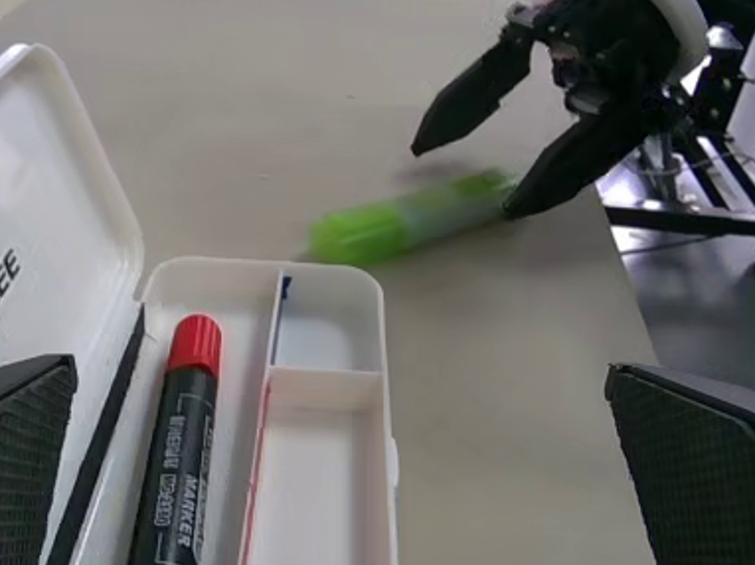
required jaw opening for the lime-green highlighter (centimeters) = 2.2
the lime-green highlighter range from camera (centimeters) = 31.3
